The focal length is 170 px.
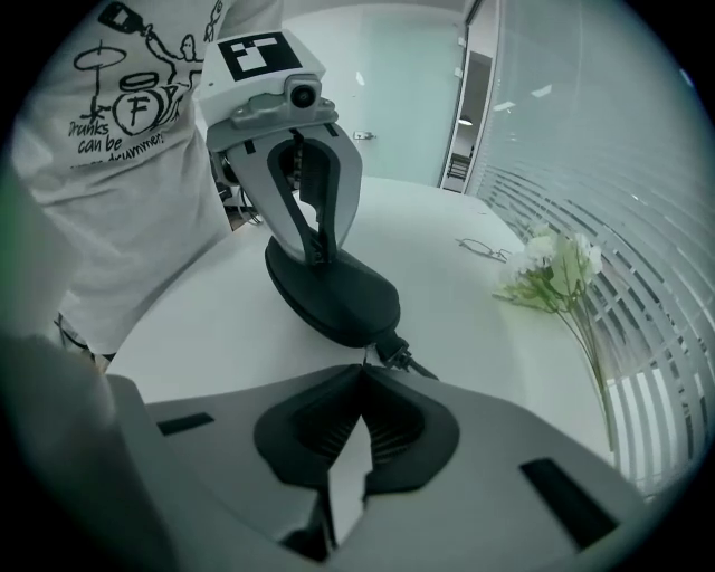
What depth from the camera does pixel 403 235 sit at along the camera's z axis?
0.891 ft

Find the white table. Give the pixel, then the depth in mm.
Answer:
(479, 334), 145 mm

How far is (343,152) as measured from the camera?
0.358 ft

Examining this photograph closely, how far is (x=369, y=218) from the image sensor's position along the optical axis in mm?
312

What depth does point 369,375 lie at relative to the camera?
91 millimetres

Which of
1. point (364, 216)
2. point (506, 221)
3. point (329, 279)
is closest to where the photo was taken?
point (329, 279)

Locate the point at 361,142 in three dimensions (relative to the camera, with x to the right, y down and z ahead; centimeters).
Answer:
(1.7, -138.1, 138.8)

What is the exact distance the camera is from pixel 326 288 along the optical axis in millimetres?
103

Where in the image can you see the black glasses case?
(335, 294)

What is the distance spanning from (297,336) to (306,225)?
9.3 cm

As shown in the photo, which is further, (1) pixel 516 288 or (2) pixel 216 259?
(2) pixel 216 259

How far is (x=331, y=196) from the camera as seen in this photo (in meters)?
0.105

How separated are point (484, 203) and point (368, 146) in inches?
56.40

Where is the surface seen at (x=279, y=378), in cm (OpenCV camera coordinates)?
(-6.0, 7.2, 11.2)

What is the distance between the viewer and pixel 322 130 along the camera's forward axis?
10.4 centimetres

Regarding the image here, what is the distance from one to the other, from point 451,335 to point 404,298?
0.059 metres

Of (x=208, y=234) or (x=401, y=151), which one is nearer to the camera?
(x=208, y=234)

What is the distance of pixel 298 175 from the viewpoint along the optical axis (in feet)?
0.425

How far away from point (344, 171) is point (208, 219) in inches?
11.64
